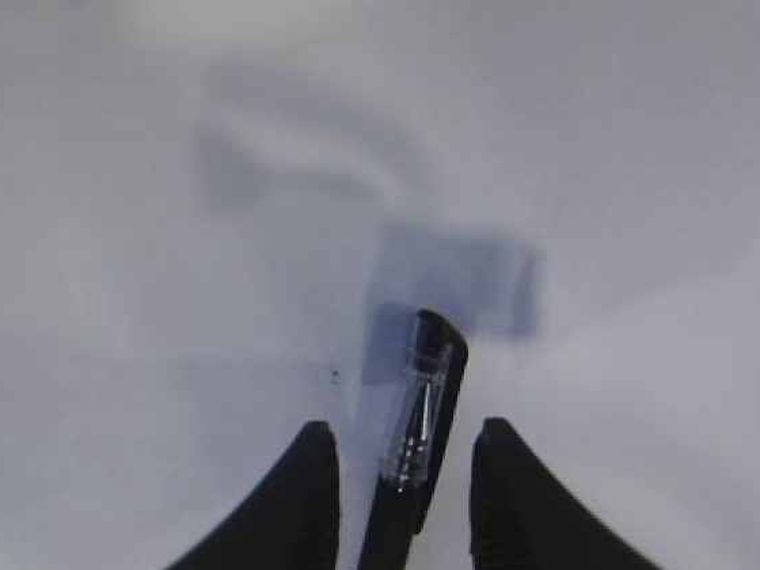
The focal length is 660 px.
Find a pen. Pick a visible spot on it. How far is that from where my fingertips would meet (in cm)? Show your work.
Where the fingertips would meet: pixel (402, 439), depth ≈ 12.1 cm
Pen: pixel (426, 382), depth ≈ 13.5 cm
Forward = object depth − fingertip depth = 13.5 − 12.1 = 1.4 cm
Right of the fingertips ≈ 0.5 cm
Down from the fingertips ≈ -0.9 cm
Total distance = √(forward² + right² + down²) = √(1.4² + 0.5² + (-0.9)²) = 1.7 cm
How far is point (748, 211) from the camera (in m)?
0.142
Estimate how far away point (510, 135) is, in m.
0.132
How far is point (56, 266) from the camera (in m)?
0.129
